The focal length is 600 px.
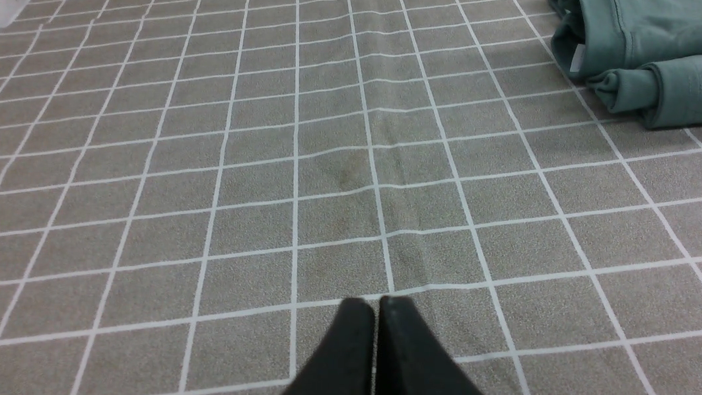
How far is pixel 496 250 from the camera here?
30.4 centimetres

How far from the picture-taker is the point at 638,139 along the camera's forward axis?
35.9 cm

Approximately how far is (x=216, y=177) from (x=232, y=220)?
0.045 m

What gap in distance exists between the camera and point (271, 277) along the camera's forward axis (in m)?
0.306

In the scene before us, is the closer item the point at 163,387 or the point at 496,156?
the point at 163,387

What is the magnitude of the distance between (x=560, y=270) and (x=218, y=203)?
0.195m

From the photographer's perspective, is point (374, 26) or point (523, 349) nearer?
point (523, 349)

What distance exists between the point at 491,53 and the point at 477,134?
10.6 centimetres

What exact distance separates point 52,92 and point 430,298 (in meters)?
0.359

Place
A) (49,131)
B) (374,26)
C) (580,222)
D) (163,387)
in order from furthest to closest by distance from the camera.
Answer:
(374,26), (49,131), (580,222), (163,387)

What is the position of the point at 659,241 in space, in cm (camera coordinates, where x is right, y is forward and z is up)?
(15.5, 29.7, -2.2)

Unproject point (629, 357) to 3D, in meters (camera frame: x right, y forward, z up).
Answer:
(0.117, 0.251, -0.067)

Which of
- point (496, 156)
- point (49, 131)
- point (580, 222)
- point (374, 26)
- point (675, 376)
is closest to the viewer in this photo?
point (675, 376)

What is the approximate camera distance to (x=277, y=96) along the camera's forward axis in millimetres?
441

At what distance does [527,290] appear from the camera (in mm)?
282

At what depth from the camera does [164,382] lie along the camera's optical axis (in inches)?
10.50

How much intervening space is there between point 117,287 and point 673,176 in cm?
30.8

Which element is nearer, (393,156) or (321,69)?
(393,156)

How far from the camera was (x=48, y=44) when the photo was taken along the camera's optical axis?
0.545 meters

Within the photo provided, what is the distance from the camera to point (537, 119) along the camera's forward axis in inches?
15.15

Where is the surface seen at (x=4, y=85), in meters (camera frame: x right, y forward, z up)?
(-0.283, 0.494, 0.092)

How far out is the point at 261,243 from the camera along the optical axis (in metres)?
0.326

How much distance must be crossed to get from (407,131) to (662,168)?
0.497 ft
